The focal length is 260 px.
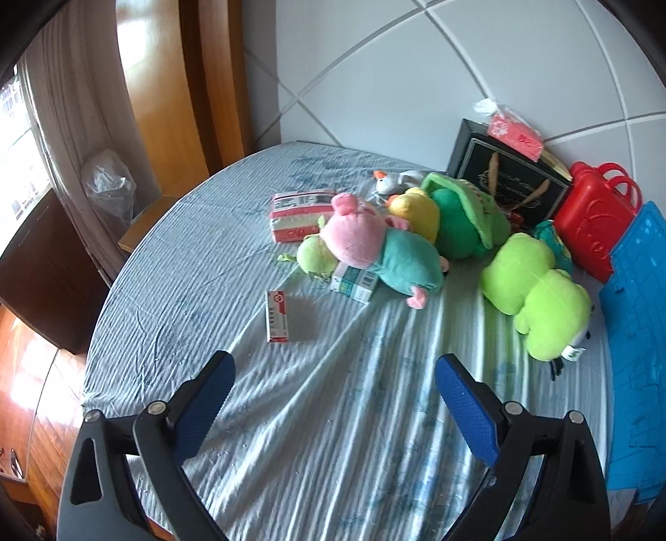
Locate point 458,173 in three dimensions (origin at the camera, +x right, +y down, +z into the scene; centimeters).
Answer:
(27.5, -21.6, 49.2)

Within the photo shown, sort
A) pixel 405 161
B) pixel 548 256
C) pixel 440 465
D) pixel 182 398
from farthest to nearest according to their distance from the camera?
pixel 405 161, pixel 548 256, pixel 440 465, pixel 182 398

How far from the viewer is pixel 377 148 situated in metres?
0.655

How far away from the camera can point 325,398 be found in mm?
289

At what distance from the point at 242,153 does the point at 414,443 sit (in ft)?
2.560

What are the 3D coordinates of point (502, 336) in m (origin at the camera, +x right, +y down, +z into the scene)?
(0.276, 0.104, 0.342)

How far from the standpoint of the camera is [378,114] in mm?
577

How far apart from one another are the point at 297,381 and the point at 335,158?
0.549 metres

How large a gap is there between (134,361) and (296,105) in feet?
2.348

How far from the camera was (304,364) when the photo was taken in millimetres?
313

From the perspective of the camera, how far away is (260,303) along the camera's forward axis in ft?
1.208

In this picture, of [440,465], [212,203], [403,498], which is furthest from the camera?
[212,203]

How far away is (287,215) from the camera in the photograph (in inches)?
15.87

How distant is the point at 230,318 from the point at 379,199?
1.219 feet

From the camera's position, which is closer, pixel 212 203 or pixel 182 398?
pixel 182 398

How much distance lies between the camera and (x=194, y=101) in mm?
512

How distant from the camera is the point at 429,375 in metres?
0.306

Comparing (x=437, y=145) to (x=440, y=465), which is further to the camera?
(x=437, y=145)

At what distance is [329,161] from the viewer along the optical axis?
0.619 metres

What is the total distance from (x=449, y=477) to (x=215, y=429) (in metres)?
0.301

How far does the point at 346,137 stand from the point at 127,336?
69.9 centimetres

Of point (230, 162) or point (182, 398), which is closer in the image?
point (182, 398)

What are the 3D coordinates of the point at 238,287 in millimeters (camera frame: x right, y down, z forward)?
(-147, 26, 383)
